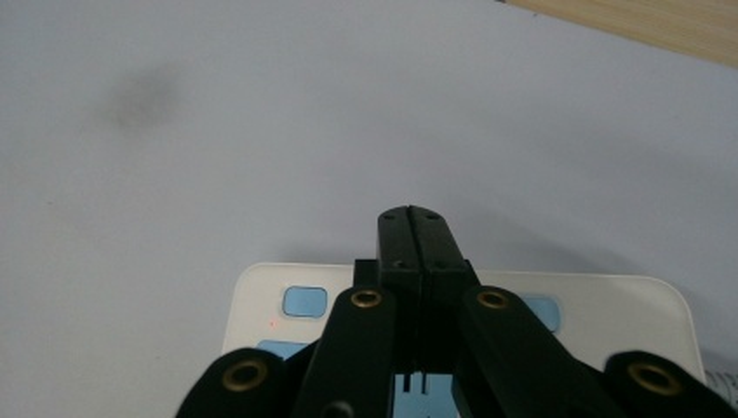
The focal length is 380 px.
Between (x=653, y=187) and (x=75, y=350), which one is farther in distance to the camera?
(x=75, y=350)

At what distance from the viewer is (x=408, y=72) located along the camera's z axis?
0.216 meters

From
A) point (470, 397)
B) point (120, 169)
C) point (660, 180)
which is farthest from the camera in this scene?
point (120, 169)

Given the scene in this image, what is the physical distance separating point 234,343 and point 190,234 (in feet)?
0.268

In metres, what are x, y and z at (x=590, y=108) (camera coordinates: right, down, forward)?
(0.110, -0.049, 0.186)

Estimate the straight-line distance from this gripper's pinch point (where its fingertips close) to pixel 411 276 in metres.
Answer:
0.037

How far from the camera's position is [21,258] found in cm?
22.3

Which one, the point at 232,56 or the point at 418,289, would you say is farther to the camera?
the point at 232,56

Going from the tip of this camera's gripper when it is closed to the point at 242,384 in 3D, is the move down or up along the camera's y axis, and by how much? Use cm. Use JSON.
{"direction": "down", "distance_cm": 1.9}

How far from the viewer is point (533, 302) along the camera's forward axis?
134 mm

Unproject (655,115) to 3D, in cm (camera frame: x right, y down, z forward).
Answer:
(13.7, -4.4, 17.9)

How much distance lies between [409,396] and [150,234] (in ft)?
0.567

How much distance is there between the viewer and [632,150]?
0.575 ft

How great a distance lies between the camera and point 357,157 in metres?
0.202

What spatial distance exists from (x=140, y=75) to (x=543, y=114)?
261mm

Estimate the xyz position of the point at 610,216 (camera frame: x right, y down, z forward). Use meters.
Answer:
(0.107, 0.004, 0.166)

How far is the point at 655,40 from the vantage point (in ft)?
0.634

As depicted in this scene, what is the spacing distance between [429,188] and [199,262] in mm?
125

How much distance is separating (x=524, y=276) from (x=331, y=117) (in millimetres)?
133

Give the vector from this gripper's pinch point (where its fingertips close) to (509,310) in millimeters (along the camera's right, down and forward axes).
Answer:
(16, 12, -45)

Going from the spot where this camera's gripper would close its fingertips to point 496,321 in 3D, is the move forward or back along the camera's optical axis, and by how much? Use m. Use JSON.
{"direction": "back", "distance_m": 0.048}

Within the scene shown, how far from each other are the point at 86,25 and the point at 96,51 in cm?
3.6

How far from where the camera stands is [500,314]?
0.067 meters

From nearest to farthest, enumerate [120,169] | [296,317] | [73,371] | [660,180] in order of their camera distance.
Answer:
[296,317] → [660,180] → [73,371] → [120,169]

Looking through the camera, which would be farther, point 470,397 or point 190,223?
point 190,223

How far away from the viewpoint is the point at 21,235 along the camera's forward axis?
0.753 ft

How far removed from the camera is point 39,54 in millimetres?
295
